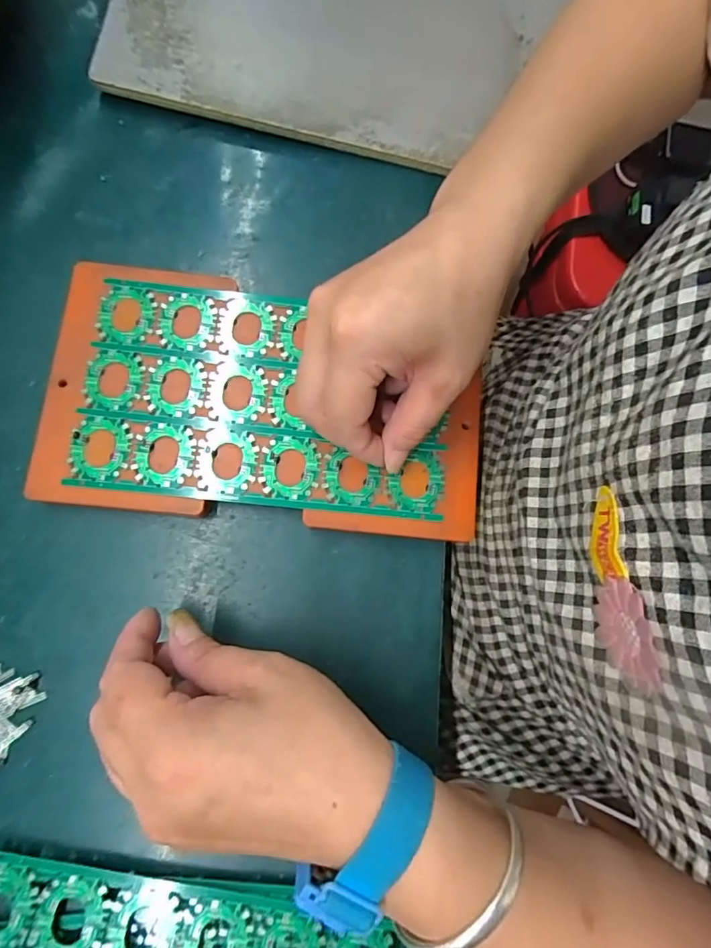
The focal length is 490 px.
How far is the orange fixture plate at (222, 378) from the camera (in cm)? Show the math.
Endpoints: (46, 383), (477, 425)
Real size ≈ 24.3 cm
Size in pixels = √((477 - 46)² + (425 - 383)²) = 433 px
Depth = focal length × real size / size in pixels = 490 × 24.3 / 433 = 27.5 cm
